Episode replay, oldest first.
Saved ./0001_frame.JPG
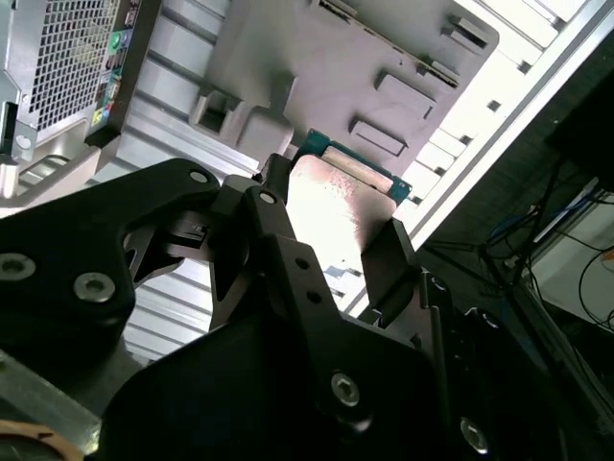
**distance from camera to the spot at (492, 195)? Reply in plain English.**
134.2 cm or so.

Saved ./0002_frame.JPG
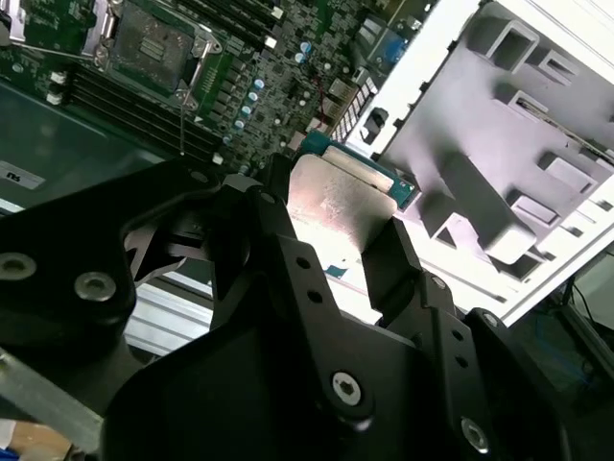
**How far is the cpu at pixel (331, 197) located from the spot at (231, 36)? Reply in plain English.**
~23.5 cm

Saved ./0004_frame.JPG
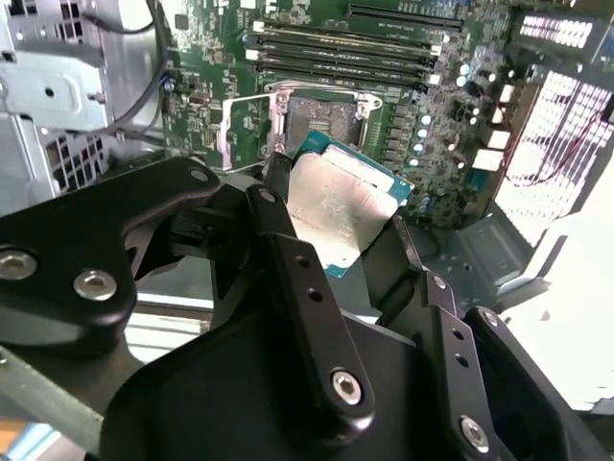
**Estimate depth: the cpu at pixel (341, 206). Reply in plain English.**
Maybe 14.8 cm.

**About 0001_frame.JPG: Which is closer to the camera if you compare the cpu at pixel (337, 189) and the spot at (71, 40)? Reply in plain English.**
The cpu at pixel (337, 189) is closer.

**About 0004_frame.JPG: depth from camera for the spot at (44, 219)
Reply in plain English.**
It's roughly 7.2 cm from the lens.

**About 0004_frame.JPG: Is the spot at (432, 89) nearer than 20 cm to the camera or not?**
No.

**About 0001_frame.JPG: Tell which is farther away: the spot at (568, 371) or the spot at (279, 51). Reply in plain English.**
The spot at (568, 371) is further away.

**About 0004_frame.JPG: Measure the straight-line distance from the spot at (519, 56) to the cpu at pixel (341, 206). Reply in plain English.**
Roughly 25.9 cm in a straight line.

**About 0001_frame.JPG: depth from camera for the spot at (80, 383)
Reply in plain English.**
The camera is 6.0 cm from the spot at (80, 383).

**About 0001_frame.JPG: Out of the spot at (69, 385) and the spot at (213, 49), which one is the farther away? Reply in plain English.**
The spot at (213, 49) is farther.

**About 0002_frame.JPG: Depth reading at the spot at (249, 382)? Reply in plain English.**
I'd say 6.7 cm.

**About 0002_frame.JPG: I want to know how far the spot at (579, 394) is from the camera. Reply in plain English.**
It's about 191.5 cm away.

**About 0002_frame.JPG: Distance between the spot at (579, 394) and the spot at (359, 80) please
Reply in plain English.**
Around 231.9 cm.

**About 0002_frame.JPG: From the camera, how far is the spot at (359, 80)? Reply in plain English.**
Close to 30.2 cm.

